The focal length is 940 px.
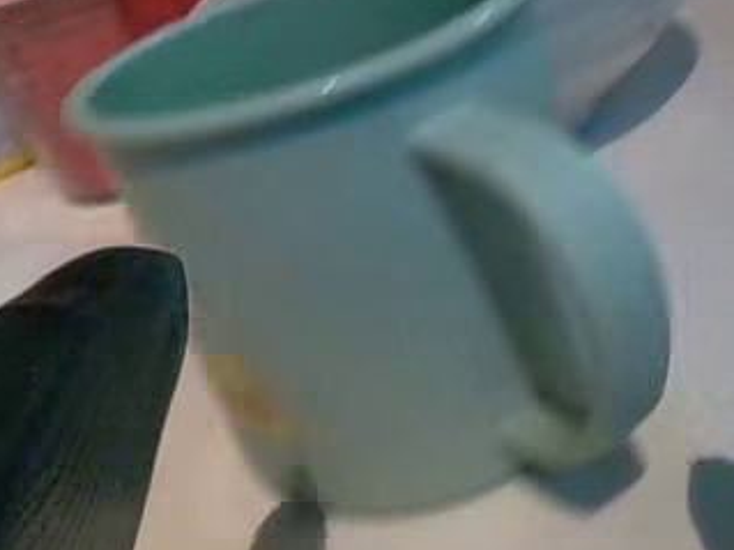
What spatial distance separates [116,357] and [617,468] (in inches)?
3.99

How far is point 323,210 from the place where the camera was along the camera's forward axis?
0.434 feet

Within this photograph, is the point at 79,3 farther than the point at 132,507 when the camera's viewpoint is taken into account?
Yes

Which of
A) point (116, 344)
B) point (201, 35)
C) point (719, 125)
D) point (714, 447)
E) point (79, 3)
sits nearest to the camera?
point (116, 344)

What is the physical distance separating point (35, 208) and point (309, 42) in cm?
22.0

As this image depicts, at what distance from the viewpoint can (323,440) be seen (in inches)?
6.20

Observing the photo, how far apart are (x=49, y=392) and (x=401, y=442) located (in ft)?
0.306

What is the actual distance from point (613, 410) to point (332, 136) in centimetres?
5.3

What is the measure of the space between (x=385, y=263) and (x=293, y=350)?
21 millimetres

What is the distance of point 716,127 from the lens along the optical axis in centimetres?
25.1

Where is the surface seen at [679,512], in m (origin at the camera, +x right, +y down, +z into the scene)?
(0.049, 0.037, 0.147)

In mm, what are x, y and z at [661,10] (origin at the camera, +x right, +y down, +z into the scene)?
(76, -68, 235)

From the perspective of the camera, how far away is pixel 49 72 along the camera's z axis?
0.319m

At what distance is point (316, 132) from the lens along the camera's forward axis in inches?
4.98

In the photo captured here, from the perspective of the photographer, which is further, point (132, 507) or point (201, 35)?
point (201, 35)

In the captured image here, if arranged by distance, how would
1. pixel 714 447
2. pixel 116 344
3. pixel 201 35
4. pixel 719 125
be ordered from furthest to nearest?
1. pixel 719 125
2. pixel 201 35
3. pixel 714 447
4. pixel 116 344

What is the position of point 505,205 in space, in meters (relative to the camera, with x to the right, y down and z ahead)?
(0.018, -0.009, 0.123)

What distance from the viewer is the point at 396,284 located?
0.140 meters

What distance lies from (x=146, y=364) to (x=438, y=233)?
5.5cm

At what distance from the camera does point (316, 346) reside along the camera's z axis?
145 millimetres

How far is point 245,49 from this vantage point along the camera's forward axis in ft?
0.624

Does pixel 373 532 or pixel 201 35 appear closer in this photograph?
pixel 373 532

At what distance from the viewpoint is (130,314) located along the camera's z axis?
0.089 meters
